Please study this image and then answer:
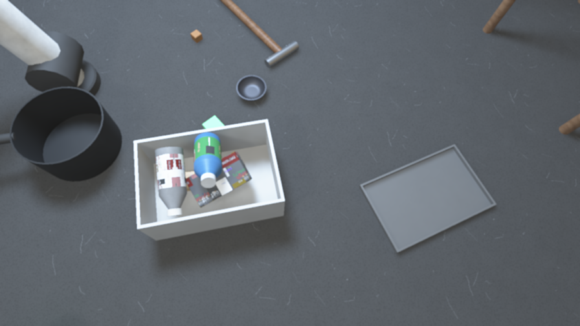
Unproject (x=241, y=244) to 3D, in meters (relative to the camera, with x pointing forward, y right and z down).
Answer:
(0.811, -0.113, 0.188)

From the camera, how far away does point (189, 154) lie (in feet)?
2.874

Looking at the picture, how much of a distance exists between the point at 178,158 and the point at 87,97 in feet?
1.061

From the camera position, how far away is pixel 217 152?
755 millimetres

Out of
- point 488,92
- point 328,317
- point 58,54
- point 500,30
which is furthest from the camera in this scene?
point 500,30

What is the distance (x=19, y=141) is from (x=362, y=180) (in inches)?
31.91

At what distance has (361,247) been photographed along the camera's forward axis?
0.819 m

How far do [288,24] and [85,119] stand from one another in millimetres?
638

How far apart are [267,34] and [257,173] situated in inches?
17.11

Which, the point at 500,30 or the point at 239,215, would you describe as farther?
the point at 500,30

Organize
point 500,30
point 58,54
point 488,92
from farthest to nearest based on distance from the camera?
point 500,30 → point 488,92 → point 58,54

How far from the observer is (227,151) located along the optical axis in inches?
35.41

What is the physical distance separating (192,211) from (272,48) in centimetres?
51.8

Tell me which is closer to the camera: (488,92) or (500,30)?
(488,92)

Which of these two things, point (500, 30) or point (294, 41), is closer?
point (294, 41)

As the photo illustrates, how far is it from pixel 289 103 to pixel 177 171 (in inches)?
14.93

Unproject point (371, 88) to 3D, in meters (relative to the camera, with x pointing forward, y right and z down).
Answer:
(0.999, 0.234, -0.213)

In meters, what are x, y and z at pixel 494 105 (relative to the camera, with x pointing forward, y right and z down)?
(0.992, 0.580, -0.164)

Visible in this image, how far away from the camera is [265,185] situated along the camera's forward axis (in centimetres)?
86.7

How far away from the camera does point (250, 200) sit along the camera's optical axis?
85.1 centimetres

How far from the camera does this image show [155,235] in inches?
30.13

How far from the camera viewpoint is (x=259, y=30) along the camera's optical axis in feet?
3.395

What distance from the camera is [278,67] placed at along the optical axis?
101.5cm
